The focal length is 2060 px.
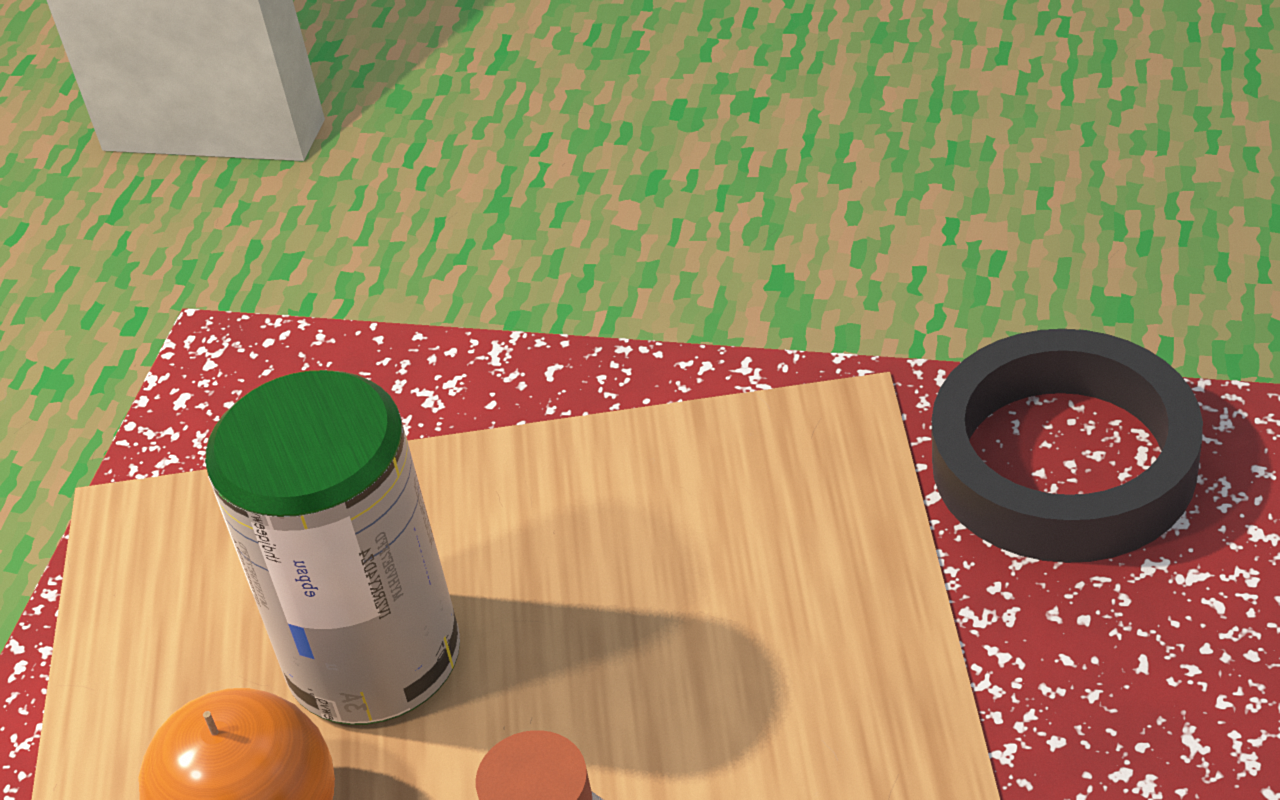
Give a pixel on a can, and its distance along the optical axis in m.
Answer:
(336, 544), 0.673 m

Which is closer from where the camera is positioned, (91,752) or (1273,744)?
(1273,744)

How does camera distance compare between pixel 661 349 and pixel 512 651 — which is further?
pixel 661 349

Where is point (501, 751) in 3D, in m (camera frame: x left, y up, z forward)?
(0.037, -0.095, 0.558)

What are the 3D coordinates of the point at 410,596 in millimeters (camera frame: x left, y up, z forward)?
(79, -68, 710)

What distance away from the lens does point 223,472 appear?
2.202 feet

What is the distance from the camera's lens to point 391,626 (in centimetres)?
71.0

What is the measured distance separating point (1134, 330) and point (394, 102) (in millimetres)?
970

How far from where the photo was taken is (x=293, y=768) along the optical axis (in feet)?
2.21

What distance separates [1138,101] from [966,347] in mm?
459

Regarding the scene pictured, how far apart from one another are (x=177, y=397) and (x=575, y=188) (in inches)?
61.16

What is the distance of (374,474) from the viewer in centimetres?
66.8

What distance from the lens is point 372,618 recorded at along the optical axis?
0.70m

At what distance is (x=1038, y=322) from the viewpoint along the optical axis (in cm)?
216.9

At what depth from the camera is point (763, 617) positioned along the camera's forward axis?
760 mm

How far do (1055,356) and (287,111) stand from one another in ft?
5.79

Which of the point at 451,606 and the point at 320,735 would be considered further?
the point at 451,606

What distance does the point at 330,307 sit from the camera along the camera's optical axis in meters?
2.31
